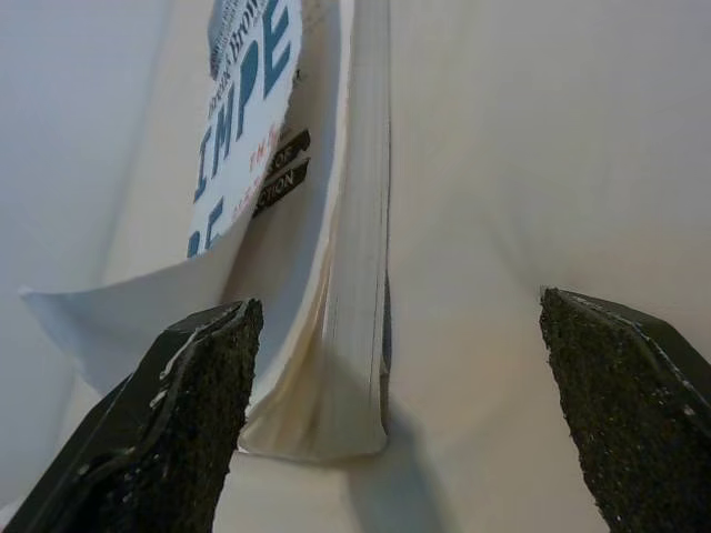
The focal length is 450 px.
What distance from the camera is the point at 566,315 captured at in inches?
3.63

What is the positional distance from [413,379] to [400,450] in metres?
0.019

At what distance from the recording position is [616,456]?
0.075 m

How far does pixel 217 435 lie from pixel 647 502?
0.068 m

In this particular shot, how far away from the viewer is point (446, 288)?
0.414ft

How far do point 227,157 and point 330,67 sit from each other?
6.4cm

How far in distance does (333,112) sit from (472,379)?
9.7 centimetres

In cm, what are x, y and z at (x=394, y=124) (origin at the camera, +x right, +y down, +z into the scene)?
(1.3, -5.1, 16.5)

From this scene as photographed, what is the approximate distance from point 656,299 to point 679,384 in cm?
2.5

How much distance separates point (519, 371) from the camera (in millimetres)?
104

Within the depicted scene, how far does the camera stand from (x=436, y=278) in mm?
130

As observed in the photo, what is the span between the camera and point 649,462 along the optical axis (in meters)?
0.067

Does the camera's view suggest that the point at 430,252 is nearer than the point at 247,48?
Yes

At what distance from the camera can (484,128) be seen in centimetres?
12.7

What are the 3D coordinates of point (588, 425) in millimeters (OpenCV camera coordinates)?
(42, 29, 82)

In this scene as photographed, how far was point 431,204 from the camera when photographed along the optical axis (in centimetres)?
13.9

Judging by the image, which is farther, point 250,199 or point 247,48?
point 247,48

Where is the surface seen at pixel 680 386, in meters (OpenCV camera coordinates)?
(0.045, 0.017, 0.063)

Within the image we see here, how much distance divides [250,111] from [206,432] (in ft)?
0.462

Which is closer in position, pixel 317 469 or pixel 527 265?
pixel 527 265

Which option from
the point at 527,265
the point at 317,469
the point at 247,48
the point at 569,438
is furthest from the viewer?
the point at 247,48

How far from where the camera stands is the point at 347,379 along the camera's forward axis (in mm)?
126

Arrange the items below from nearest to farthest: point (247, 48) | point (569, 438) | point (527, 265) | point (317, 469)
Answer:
point (569, 438)
point (527, 265)
point (317, 469)
point (247, 48)
